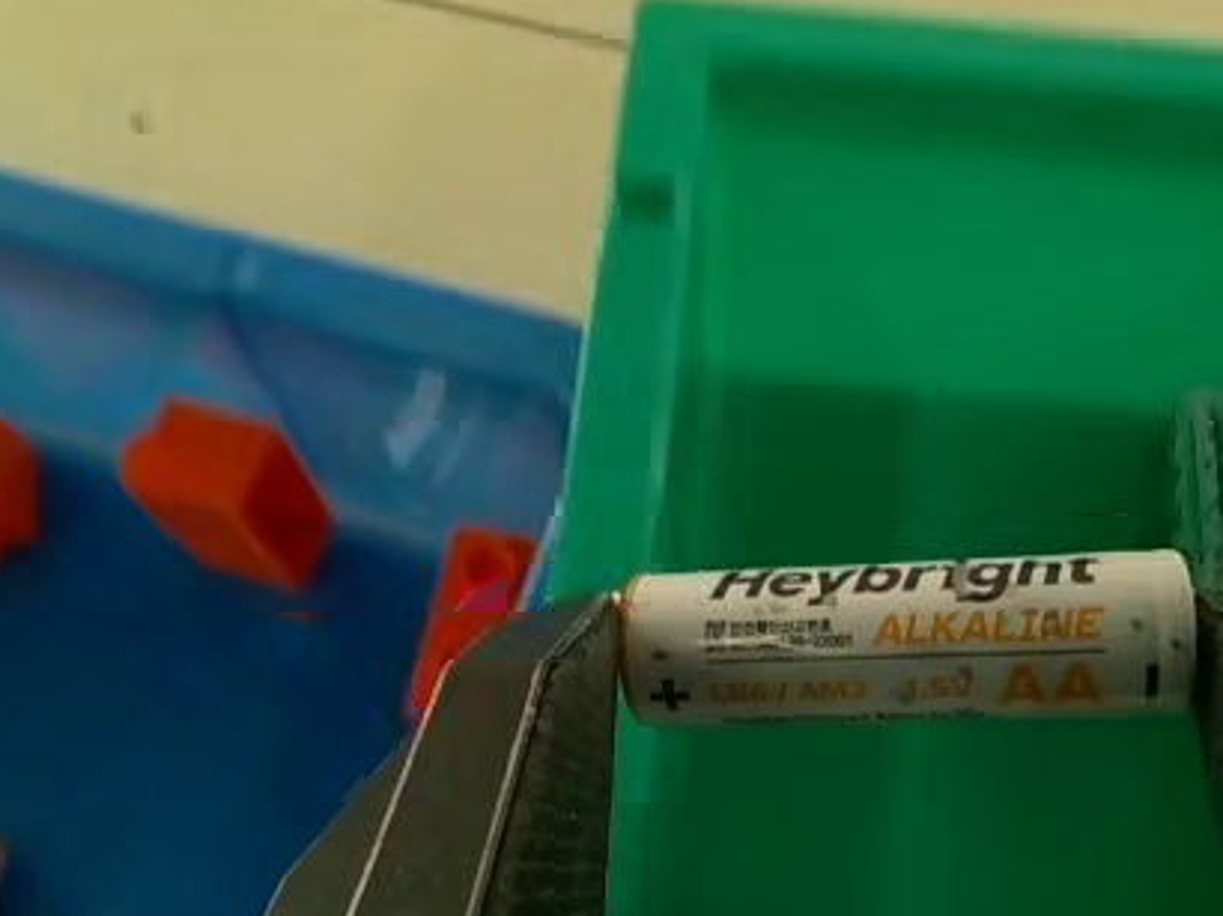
The green bin lies at roughly 21 cm from the camera.
The true length of the battery, not its pixel size, is 5 cm.
